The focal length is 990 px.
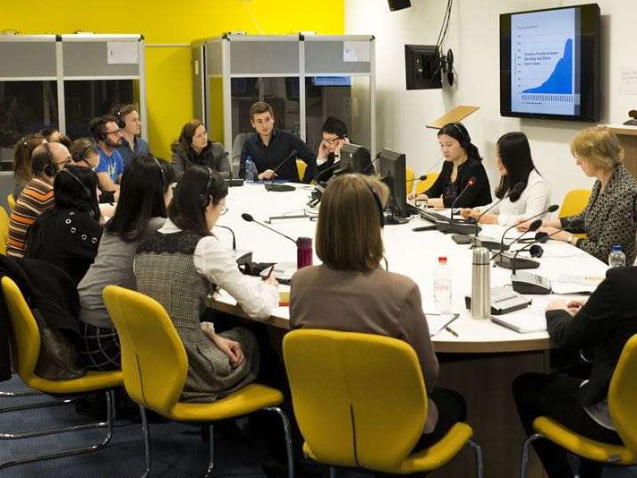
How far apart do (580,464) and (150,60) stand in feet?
28.6

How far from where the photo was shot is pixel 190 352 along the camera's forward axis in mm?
3390

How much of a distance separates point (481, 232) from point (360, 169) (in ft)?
3.17

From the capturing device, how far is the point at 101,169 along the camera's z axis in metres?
7.33

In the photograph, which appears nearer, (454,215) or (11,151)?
(454,215)

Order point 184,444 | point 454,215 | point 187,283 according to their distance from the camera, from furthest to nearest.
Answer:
1. point 454,215
2. point 184,444
3. point 187,283

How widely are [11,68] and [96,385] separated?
21.5 feet

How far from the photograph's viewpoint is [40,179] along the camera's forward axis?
16.2ft

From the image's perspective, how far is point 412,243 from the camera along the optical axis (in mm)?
4778

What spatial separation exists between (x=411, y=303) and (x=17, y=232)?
2.55 meters

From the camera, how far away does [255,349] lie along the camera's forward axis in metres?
3.63

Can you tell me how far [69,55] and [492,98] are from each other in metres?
4.18

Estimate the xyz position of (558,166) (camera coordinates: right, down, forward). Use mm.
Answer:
(1907, -571, 7749)

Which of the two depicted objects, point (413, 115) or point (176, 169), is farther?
point (413, 115)

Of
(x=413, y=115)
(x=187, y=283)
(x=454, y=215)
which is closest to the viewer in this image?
(x=187, y=283)

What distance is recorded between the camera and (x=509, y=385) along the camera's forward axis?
3.59m

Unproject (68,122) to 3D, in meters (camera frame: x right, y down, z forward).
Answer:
(-2.52, -1.18, 10.06)

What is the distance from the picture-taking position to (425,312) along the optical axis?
3.44 metres

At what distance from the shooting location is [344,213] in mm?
2964

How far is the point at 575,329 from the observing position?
9.58ft

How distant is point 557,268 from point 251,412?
1471 mm

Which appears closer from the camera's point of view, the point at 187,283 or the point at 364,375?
the point at 364,375

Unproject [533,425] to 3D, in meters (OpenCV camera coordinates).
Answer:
(0.68, 0.59, 3.13)
